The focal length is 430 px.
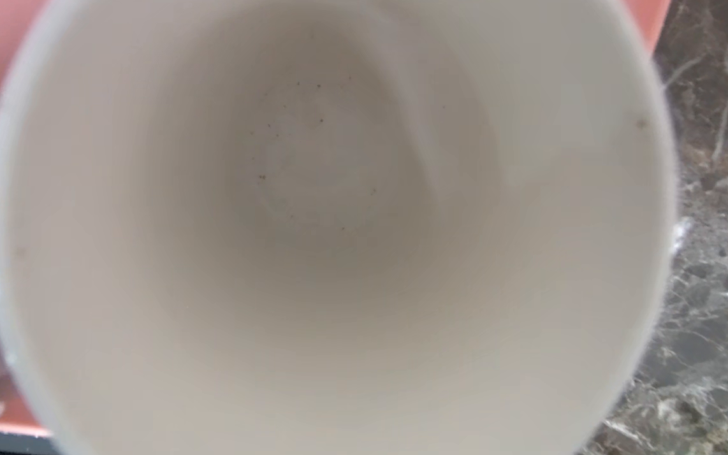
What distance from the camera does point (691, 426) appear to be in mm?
215

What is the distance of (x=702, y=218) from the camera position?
0.608ft

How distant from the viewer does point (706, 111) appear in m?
0.173

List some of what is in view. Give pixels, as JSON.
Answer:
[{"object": "light blue mug", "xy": [328, 189]}]

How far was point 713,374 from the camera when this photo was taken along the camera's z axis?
20.9 centimetres

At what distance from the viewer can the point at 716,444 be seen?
0.221 metres

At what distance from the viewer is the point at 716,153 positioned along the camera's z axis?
0.178m
